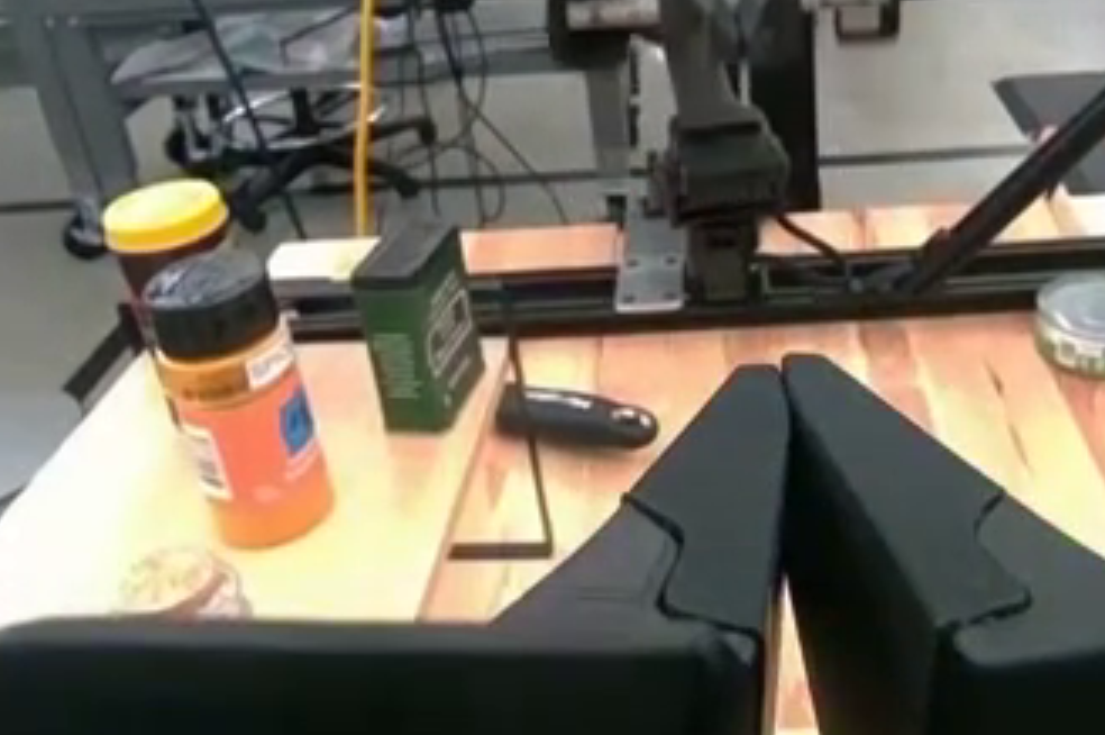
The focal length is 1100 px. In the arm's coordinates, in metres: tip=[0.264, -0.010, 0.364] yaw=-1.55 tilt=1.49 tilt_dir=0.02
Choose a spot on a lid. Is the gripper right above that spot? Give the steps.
Lid: at (163, 214)
Where the gripper would land: below the picture
Error right in the picture: about -0.246 m
Error up in the picture: about 0.333 m
Picture right, in the arm's axes = (cos(yaw), sin(yaw)) = (cos(-1.55), sin(-1.55)) = (0.021, -1.000)
Picture up, in the arm's axes = (-sin(yaw), cos(yaw)) = (1.000, 0.021)
Move = error right * picture right + error up * picture up = -0.246 * (0.021, -1.000) + 0.333 * (1.000, 0.021) = (0.328, 0.253) m
Target = tip + move = (0.264, -0.010) + (0.328, 0.253) = (0.592, 0.243) m
Distance to move = sqrt(0.328^2 + 0.253^2) = 0.414 m
Lined up (within 0.02 m)? 0.414 >= 0.02, so no
